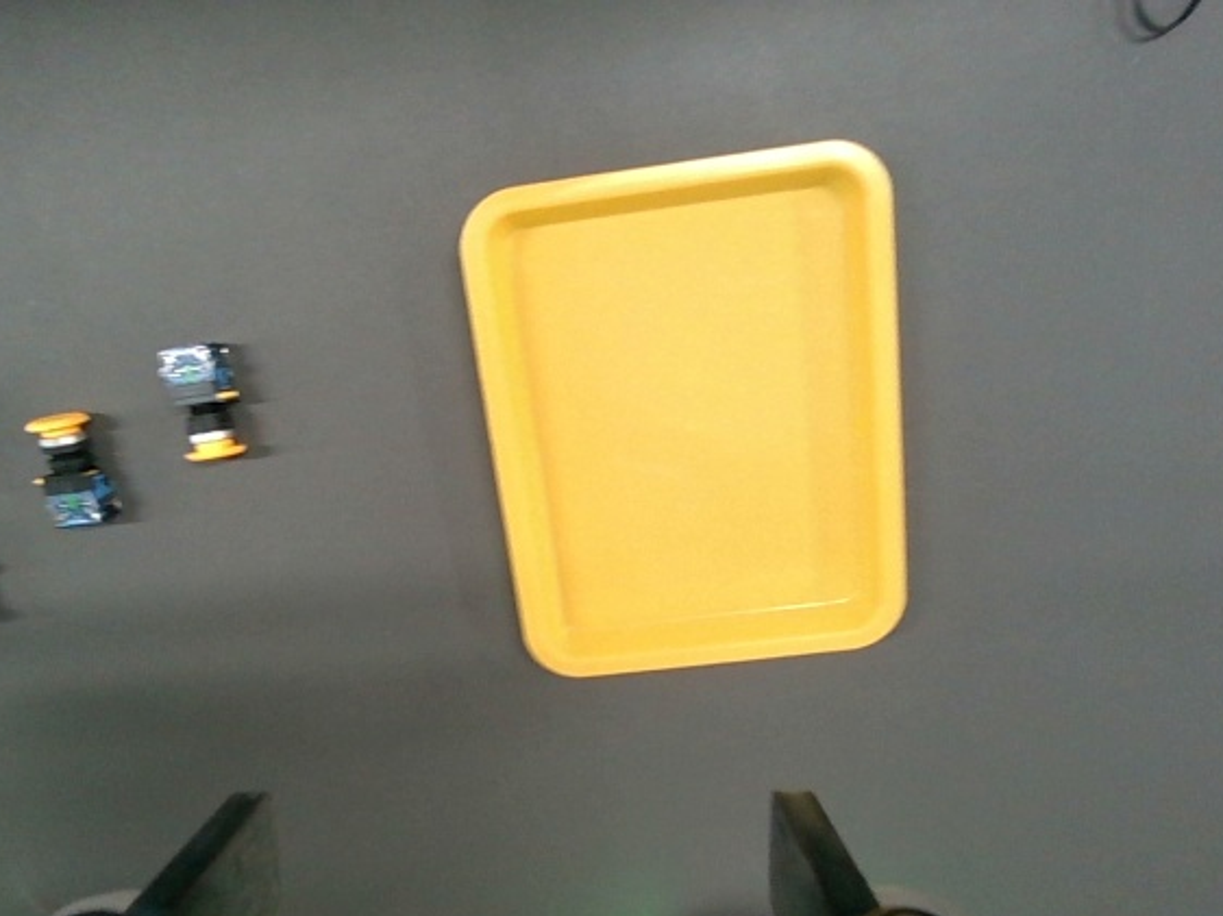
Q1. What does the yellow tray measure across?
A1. ~10.5 inches

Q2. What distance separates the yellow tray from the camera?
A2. ~22.0 inches

